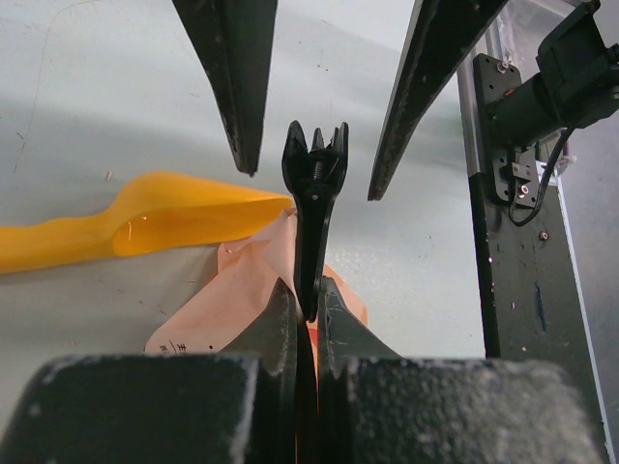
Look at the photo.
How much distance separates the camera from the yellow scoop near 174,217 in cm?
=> 24.2 cm
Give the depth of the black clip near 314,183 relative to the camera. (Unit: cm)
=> 14.0 cm
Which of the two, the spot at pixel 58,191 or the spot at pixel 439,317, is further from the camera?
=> the spot at pixel 439,317
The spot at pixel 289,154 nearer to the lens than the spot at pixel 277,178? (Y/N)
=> Y
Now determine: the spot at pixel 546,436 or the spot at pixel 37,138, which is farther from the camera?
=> the spot at pixel 37,138
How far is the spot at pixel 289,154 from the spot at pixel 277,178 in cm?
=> 18.1 cm
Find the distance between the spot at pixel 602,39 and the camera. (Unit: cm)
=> 30.8 cm
